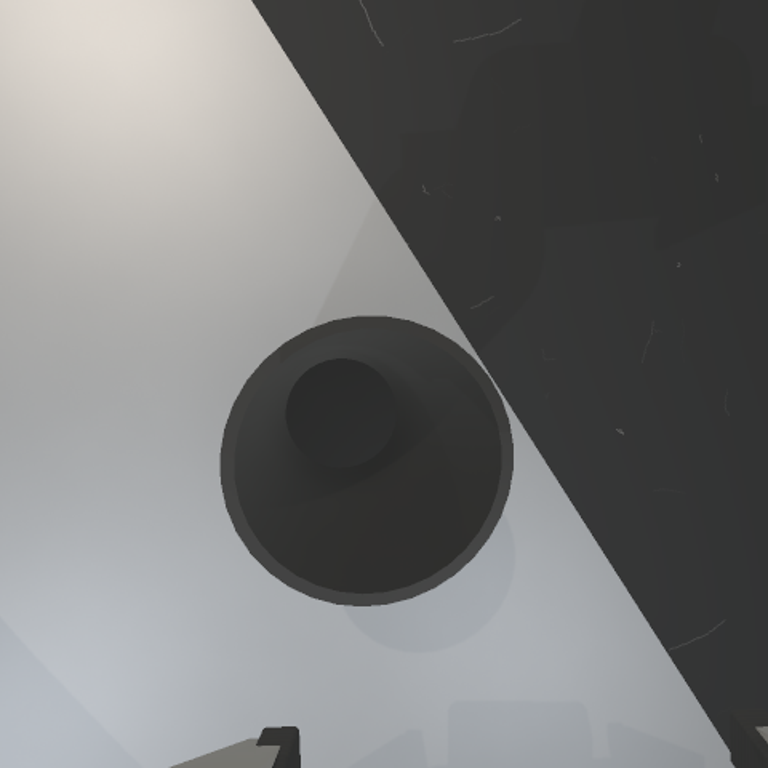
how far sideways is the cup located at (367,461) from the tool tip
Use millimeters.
The lateral shift required before the jaws line up with the cup located at (367,461) is 40 millimeters left.
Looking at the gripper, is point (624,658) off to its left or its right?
To grasp point (624,658), the jaws have to slide right.
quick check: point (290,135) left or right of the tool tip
Measured against the claw, point (290,135) lies left.
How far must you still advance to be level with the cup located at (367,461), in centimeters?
Projected onto the approach axis, the distance from the fingertips to the cup located at (367,461) comes to 16.3 centimeters.
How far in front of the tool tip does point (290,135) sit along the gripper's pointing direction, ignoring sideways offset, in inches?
The fingertips would draw level with point (290,135) after a forward move of 6.4 inches.
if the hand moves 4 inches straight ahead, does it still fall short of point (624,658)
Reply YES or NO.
YES.
